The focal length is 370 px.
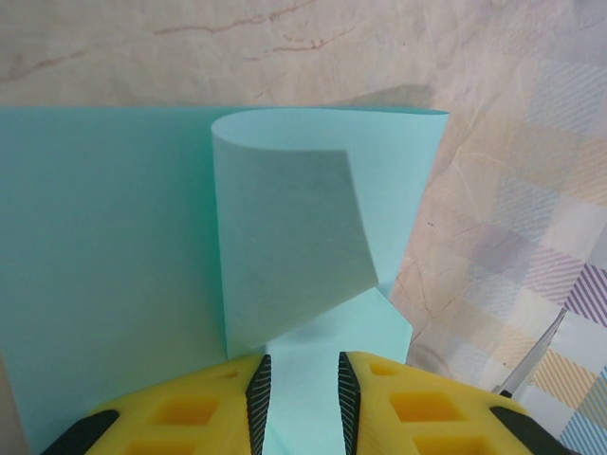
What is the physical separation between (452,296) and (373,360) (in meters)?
0.107

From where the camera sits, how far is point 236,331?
0.266 ft

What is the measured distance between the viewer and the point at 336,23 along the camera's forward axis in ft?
0.216

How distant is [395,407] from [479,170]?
9.8cm

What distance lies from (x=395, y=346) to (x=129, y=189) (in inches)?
4.28

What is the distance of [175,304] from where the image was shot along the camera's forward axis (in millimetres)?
68

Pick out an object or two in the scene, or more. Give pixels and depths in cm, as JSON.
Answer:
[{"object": "paper", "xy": [115, 237], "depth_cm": 5.5}]

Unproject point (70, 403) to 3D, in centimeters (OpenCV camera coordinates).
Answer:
(-3.8, 2.9, 6.2)

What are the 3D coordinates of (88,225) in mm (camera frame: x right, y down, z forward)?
(-29, -1, 52)

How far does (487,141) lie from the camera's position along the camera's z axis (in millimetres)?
129

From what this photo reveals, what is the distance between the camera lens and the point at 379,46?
75 millimetres

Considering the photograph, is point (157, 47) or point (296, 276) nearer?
point (157, 47)

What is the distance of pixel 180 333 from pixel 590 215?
415 mm

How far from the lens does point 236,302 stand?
0.077 meters

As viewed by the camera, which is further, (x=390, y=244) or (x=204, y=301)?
(x=390, y=244)

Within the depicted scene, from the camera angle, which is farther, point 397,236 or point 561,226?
point 561,226

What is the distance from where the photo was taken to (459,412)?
6.1cm

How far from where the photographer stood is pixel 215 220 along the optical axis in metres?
0.066
